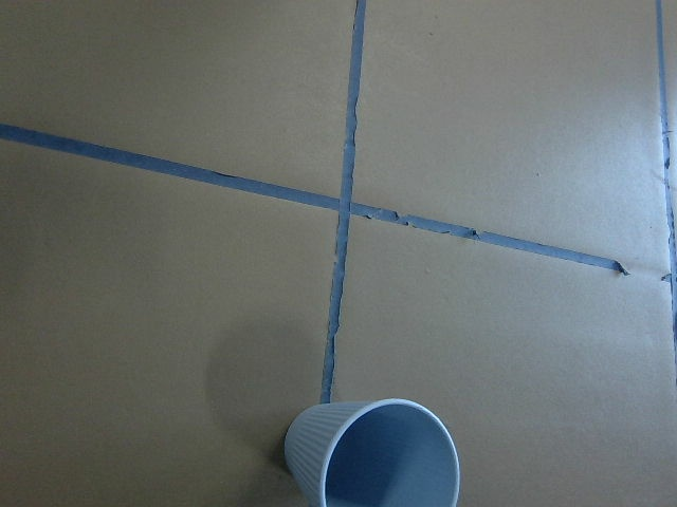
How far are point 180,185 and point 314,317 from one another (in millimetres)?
136

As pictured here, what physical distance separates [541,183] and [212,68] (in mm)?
323

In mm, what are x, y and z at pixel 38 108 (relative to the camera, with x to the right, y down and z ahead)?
(-197, -97, 322)

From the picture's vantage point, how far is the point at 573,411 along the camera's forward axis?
452 mm

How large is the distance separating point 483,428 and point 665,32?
0.552 meters

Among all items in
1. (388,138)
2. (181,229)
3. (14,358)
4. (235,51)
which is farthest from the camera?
(388,138)

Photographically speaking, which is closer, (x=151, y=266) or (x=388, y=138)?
(x=151, y=266)

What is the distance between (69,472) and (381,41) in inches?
15.94

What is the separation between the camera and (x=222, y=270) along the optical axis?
0.350 m

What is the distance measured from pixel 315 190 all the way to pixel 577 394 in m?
0.308

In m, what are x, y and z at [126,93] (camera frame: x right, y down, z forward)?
(-0.149, -0.115, 0.345)

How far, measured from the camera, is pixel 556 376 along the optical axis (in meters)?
0.451

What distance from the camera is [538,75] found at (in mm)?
509

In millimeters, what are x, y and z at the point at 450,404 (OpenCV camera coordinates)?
(91, 121, 403)

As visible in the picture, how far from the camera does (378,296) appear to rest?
1.294 ft

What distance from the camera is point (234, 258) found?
1.164 ft

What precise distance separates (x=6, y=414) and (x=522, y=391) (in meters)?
0.385

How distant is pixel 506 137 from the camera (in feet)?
1.563

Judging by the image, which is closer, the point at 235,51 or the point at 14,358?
the point at 14,358

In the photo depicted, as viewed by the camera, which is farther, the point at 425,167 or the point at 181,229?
the point at 425,167

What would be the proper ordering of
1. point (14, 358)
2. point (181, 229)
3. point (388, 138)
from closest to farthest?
point (14, 358) < point (181, 229) < point (388, 138)

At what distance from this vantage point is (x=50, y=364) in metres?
0.300

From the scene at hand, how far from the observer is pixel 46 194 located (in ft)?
1.034
